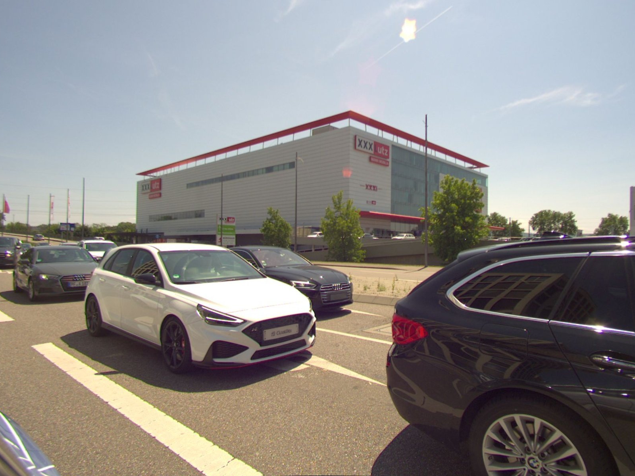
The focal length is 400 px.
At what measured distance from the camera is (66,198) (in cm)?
7490

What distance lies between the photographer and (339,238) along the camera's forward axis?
42.0 meters

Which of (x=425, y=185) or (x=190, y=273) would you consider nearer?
(x=190, y=273)

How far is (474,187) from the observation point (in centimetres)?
3325

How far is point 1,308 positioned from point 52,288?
1052 mm

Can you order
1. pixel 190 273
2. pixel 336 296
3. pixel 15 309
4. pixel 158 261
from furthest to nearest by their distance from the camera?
1. pixel 15 309
2. pixel 336 296
3. pixel 190 273
4. pixel 158 261

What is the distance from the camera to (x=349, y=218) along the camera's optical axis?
44806 mm

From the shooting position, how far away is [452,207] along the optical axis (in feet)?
105

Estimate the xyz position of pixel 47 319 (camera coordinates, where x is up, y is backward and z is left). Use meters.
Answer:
(-1.54, -7.89, 5.26)

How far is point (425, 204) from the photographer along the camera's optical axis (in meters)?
30.4

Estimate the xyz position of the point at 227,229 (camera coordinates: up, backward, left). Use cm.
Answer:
(119, -5684, 1275)

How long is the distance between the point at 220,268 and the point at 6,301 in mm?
7570

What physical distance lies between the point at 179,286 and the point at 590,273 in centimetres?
412

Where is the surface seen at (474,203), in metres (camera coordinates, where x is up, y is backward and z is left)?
(2.83, -32.81, -13.14)

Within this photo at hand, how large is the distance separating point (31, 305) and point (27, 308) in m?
0.61

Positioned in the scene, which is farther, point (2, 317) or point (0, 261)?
point (0, 261)

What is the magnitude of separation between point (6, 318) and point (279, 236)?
43381 mm

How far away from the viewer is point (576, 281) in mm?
2008

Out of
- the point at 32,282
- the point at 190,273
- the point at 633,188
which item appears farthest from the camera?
the point at 633,188

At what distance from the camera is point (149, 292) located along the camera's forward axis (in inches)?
195

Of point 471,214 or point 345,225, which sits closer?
point 471,214

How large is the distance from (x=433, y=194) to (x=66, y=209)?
70637 mm

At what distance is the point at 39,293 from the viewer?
32.6 feet
